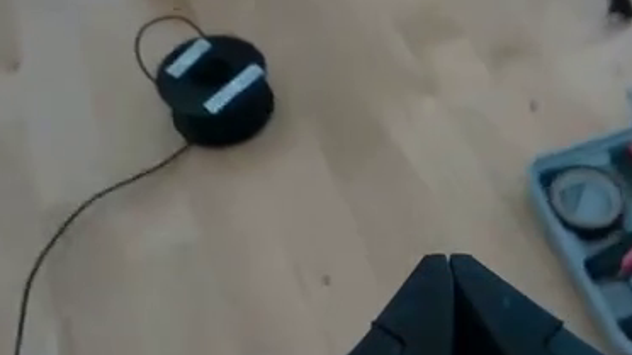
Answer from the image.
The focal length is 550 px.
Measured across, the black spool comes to 5.9 cm.
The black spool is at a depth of 33.3 cm.
